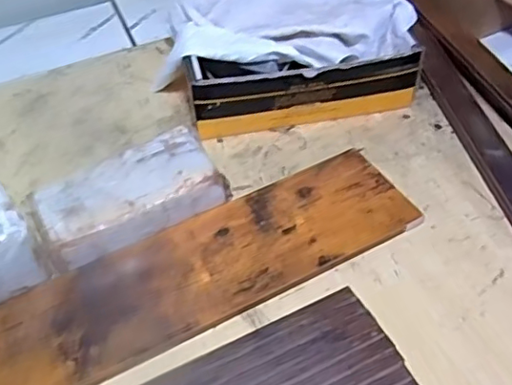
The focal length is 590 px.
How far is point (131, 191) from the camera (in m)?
0.657
